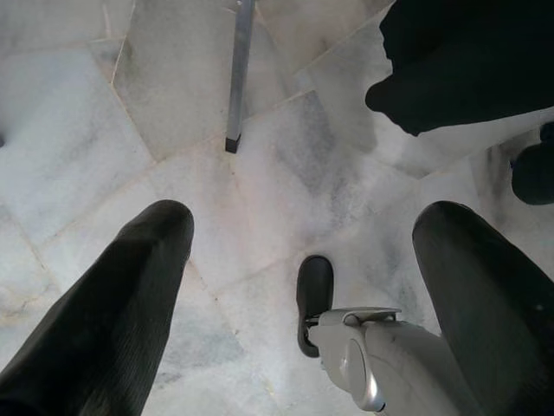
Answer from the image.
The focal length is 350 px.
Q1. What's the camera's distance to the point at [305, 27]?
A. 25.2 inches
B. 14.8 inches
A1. A

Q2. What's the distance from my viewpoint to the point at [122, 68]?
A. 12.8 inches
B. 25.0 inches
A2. B

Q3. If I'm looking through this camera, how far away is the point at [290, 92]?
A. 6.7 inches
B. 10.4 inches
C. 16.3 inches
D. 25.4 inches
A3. D

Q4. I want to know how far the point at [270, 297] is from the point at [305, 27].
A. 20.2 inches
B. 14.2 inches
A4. A

